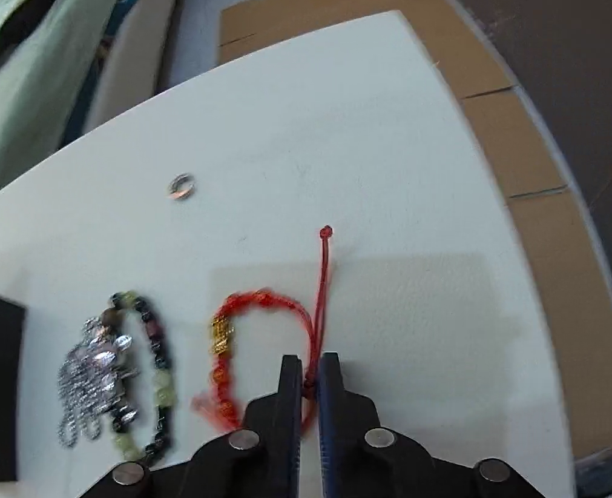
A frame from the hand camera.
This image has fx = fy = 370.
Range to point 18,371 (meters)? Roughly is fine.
About 0.17 m.
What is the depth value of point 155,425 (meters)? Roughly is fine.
0.13 m from the camera.
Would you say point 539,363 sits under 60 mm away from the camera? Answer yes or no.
No.
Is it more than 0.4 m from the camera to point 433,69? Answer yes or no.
No.
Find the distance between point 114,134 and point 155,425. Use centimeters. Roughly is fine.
roughly 18 cm
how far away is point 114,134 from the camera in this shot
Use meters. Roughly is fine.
The depth is 0.22 m.
